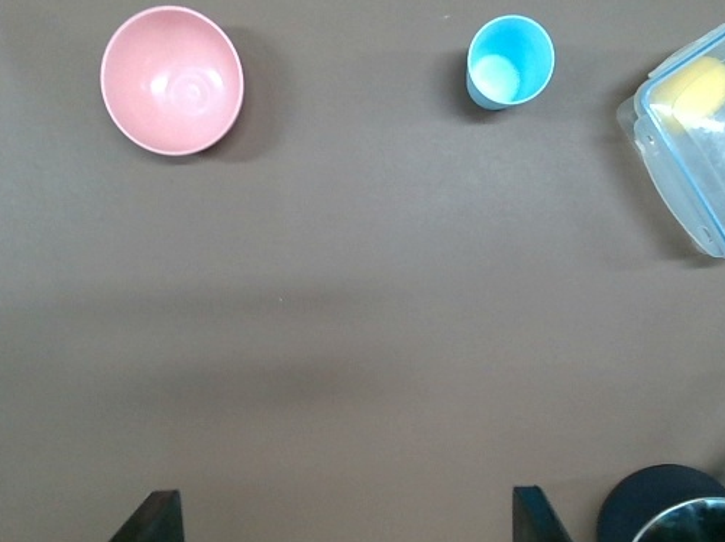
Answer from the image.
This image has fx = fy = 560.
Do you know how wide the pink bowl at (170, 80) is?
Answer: Best guess: 13.4 centimetres.
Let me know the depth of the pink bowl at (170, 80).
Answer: Approximately 55.6 centimetres.
